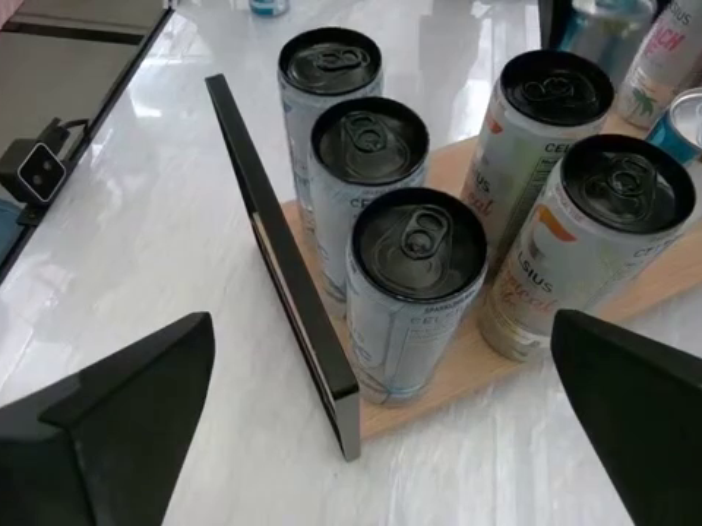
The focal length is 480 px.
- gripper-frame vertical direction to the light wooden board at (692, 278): down
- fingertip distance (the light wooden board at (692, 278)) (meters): 0.346
